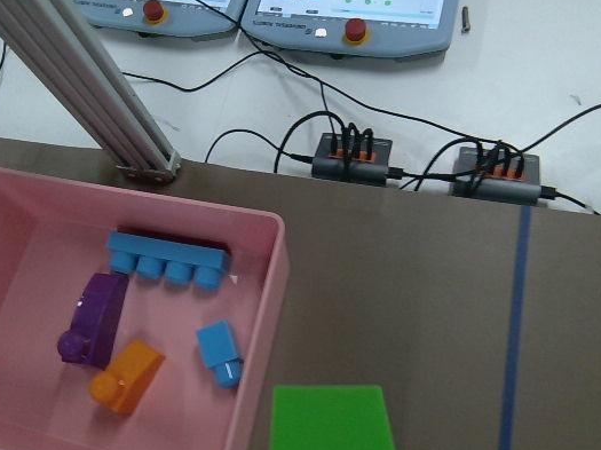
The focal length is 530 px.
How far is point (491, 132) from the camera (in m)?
0.68
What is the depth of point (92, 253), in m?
0.58
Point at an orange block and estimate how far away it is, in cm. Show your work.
Pixel: (120, 385)
Opposite edges: (106, 405), (144, 344)
Size in pixels = sqrt((144 - 106)^2 + (405 - 344)^2) = 72 px
True size ≈ 6.4 cm
Distance from the camera = focal length * true size / size in pixels = 530 * 6.4 / 72 = 47.1 cm
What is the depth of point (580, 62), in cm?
69.1
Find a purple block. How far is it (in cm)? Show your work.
Pixel: (88, 342)
Opposite edges: (81, 363), (102, 273)
Size in pixels = sqrt((102 - 81)^2 + (363 - 273)^2) = 92 px
True size ≈ 9.1 cm
Distance from the camera = focal length * true size / size in pixels = 530 * 9.1 / 92 = 52.4 cm
